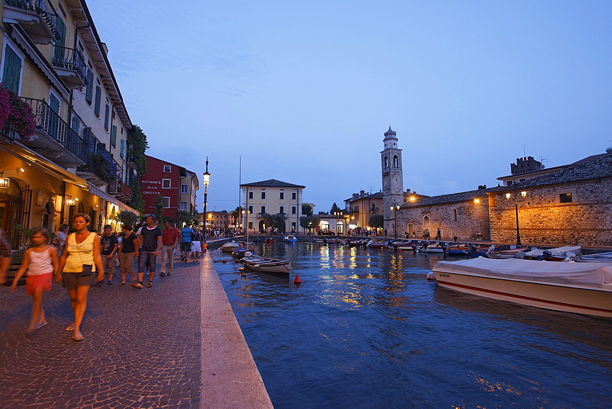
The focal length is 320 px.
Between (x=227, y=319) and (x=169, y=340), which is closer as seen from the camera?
(x=169, y=340)

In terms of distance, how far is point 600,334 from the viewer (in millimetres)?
7996

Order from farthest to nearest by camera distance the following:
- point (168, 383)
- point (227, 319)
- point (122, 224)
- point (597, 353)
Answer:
point (122, 224) → point (597, 353) → point (227, 319) → point (168, 383)

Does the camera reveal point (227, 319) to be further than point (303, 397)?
Yes

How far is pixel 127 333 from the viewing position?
4.86 meters

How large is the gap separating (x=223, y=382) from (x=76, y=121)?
1553 centimetres

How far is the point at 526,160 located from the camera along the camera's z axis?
178 ft

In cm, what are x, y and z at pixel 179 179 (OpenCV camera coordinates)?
(-1662, -334, 4231)

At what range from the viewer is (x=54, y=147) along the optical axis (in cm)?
1105

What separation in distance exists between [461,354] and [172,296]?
21.2 feet

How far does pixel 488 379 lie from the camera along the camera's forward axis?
558cm

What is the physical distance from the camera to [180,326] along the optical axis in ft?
17.4

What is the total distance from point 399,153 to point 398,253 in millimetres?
31107

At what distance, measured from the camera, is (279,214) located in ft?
219

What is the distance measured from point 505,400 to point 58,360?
6188 millimetres

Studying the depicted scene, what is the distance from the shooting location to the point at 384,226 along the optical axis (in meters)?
59.0

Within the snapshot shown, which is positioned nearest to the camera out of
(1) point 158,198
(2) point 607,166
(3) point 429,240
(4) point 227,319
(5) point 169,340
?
(5) point 169,340

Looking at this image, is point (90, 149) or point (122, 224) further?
point (122, 224)

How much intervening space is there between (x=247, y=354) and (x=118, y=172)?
22.1 m

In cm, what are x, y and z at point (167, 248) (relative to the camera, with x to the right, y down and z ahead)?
(-492, 157, 1141)

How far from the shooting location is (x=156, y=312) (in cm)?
610

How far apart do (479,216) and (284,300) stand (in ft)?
117

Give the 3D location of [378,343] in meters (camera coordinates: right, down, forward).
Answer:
(1.60, 3.05, 7.08)
